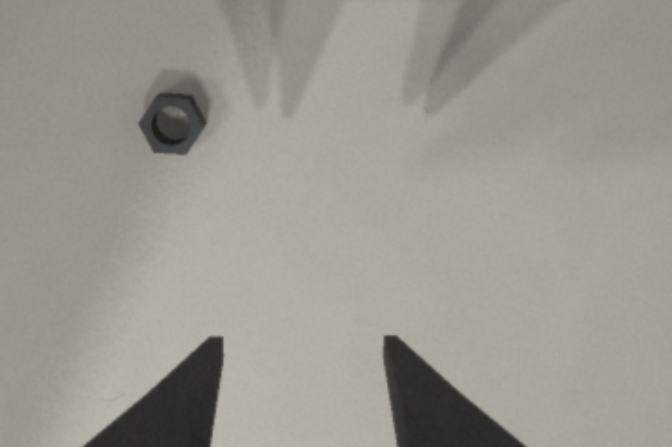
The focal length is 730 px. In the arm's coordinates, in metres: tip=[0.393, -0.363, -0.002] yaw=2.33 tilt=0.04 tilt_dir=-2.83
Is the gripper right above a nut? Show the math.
Nut: pixel (159, 137)
Where the gripper would land: (299, 250)
Gap right in the picture ≈ -0.033 m
Gap up in the picture ≈ 0.030 m
Picture right, in the arm's axes = (cos(yaw), sin(yaw)) = (cos(2.33), sin(2.33)) = (-0.688, 0.725)
Picture up, in the arm's axes = (-sin(yaw), cos(yaw)) = (-0.725, -0.688)
Move = gap right × picture right + gap up × picture up = -0.033 × (-0.688, 0.725) + 0.030 × (-0.725, -0.688) = (0.001, -0.045) m
Target = tip + move = (0.393, -0.363) + (0.001, -0.045) = (0.394, -0.408) m
Length of the move = √(0.001² + (-0.045)²) = 0.045 m
Lined up (within 0.02 m)? 0.045 ≥ 0.02, so no
